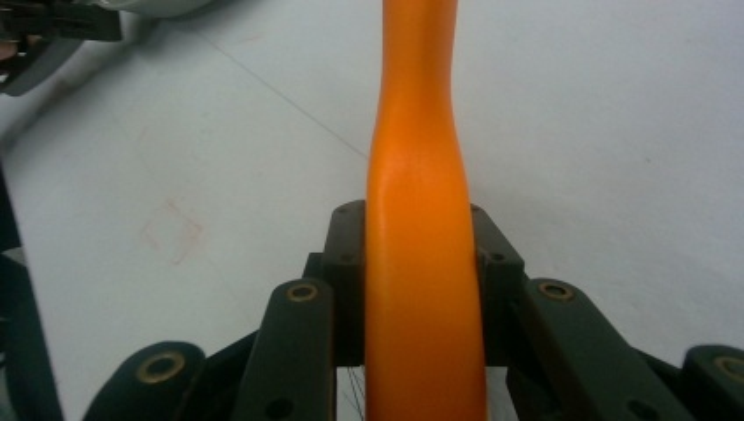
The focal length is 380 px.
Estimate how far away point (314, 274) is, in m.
0.09
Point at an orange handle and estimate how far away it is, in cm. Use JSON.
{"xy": [425, 372], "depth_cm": 7.0}
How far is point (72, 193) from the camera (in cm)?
27.1
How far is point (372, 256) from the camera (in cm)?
8.0
